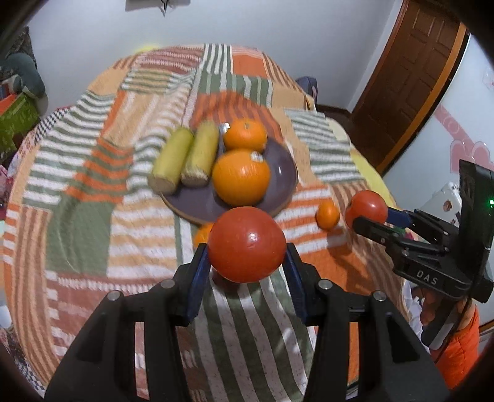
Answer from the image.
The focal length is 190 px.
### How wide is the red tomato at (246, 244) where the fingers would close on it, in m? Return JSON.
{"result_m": 0.044}

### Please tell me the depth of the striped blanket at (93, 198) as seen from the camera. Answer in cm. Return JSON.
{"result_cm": 19.0}

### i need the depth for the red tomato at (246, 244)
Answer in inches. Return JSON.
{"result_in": 3.7}

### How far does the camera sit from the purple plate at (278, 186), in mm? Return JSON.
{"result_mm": 249}

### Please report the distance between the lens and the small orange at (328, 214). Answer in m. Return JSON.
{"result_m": 0.224}

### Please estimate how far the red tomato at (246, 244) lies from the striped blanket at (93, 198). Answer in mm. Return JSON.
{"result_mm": 227}

